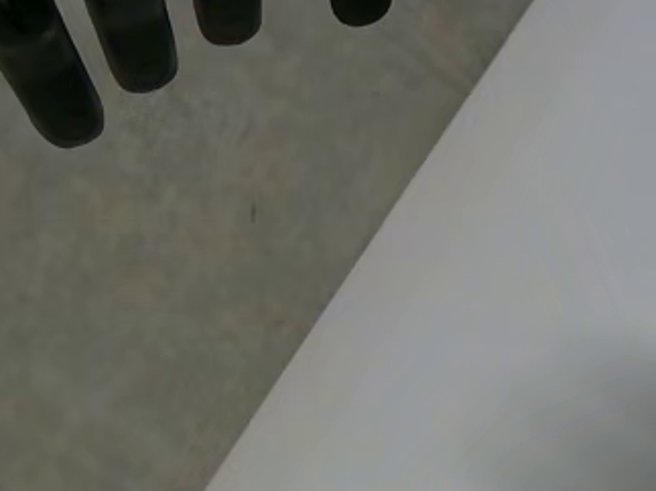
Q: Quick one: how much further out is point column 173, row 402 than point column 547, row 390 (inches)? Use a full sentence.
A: Relative to point column 547, row 390, point column 173, row 402 is further back by 13.7 inches.
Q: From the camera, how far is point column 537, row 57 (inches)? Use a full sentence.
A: Along the camera's viewing axis, point column 537, row 57 is 24.6 inches out.
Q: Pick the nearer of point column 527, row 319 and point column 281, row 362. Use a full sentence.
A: Out of point column 527, row 319 and point column 281, row 362, closest to the camera is point column 527, row 319.
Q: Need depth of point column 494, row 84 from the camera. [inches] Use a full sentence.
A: Point column 494, row 84 has a depth from the camera of 26.7 inches.
